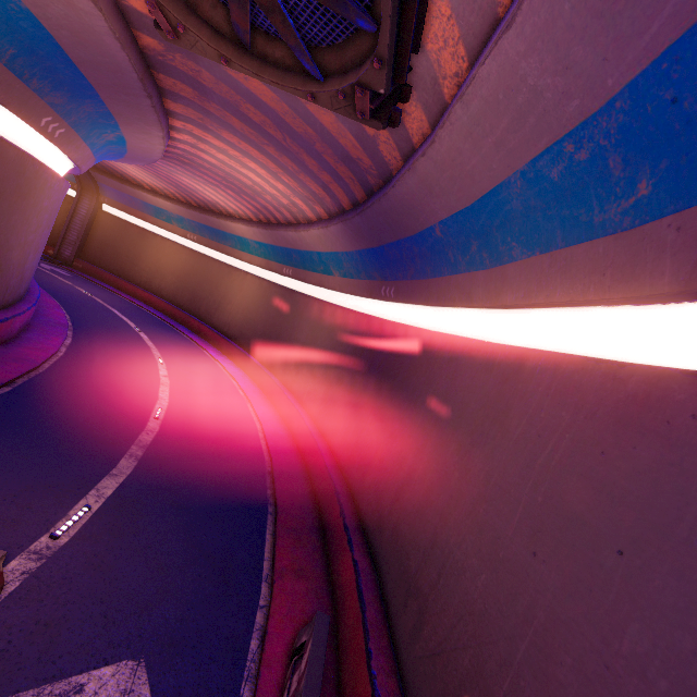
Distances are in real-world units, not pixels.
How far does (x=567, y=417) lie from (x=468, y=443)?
96.8 inches

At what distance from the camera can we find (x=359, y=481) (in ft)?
39.2

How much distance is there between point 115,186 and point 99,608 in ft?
145

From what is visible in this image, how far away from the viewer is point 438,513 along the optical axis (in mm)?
7191

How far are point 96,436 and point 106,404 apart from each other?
2.70m

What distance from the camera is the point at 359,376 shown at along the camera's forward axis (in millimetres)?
15805

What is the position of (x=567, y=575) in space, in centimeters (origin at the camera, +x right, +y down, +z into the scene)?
(252, 261, 400)

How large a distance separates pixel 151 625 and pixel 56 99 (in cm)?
1496

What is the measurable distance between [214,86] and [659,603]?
14971 mm

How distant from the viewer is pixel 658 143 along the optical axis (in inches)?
154

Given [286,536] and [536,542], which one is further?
[286,536]

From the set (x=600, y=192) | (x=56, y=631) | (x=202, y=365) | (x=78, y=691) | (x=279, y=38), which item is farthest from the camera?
(x=202, y=365)

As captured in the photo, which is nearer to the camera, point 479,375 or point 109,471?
point 479,375

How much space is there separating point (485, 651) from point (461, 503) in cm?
223

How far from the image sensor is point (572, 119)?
4.67 m

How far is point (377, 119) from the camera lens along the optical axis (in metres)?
7.32

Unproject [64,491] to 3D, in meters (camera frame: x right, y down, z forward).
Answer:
(-7.20, 3.63, 8.84)

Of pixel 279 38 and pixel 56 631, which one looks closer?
pixel 56 631

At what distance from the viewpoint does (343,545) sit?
384 inches

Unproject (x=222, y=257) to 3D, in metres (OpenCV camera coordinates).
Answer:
(-12.95, -9.36, 35.88)

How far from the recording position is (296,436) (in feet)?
60.0

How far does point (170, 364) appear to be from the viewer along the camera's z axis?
22.4 meters

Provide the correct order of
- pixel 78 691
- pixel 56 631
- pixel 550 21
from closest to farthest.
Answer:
pixel 550 21 → pixel 78 691 → pixel 56 631
